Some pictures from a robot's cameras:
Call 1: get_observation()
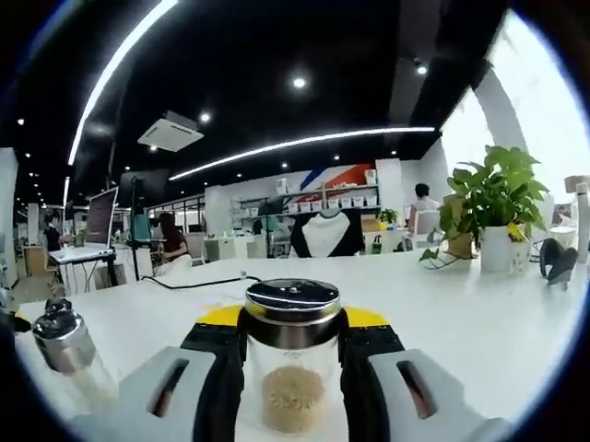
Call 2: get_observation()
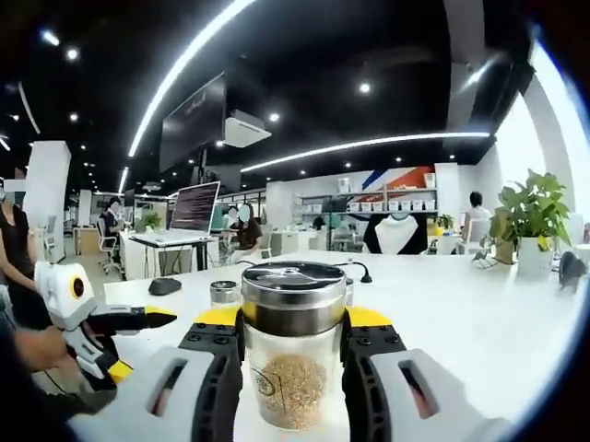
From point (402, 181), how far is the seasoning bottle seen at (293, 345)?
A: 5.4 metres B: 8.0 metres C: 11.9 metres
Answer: A
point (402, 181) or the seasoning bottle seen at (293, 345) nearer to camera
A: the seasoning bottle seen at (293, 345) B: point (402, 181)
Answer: A
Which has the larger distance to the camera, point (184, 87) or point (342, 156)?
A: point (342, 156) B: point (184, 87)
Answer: A
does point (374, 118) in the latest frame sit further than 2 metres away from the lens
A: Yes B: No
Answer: A
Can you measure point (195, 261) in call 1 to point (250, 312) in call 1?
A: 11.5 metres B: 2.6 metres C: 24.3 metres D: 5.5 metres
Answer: B
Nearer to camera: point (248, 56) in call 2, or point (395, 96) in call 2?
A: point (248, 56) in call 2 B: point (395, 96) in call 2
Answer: A
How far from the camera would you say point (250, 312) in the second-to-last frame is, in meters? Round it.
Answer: 0.1 metres.
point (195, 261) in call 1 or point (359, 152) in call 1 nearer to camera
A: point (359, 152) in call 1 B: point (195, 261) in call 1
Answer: B
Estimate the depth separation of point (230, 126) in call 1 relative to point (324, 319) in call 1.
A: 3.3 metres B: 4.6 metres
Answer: A
